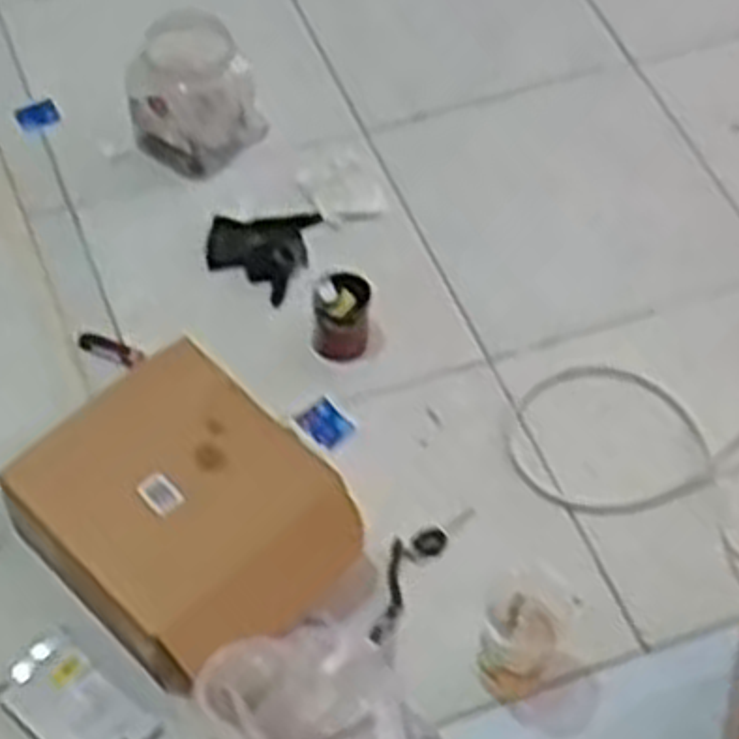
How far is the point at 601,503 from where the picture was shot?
62.87 inches

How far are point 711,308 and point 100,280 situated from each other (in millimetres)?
750

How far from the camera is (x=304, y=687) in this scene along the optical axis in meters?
1.213

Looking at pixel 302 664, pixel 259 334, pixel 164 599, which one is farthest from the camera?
pixel 259 334

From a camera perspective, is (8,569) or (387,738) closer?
(387,738)

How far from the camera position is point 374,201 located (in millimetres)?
1821

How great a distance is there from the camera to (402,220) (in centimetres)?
180.5

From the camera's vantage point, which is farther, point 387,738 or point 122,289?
point 122,289

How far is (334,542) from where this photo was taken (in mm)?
1435

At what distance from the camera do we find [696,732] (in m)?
1.423

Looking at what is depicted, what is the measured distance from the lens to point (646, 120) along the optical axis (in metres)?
1.913

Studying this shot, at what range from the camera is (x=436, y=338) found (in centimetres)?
169.7

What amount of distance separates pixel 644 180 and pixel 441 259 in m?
0.286

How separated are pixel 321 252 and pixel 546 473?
1.337 ft

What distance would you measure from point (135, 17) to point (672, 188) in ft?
2.494

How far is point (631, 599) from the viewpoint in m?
1.550

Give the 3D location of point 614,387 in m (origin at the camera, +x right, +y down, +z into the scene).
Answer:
(0.280, 0.021, 1.648)

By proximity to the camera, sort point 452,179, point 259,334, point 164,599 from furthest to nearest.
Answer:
point 452,179
point 259,334
point 164,599

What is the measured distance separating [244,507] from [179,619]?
134 millimetres

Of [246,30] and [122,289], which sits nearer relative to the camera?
[122,289]

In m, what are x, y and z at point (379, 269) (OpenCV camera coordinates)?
(0.012, -0.121, 1.743)

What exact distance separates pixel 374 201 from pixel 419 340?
8.85 inches

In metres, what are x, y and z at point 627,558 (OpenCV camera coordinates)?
(0.282, 0.207, 1.565)
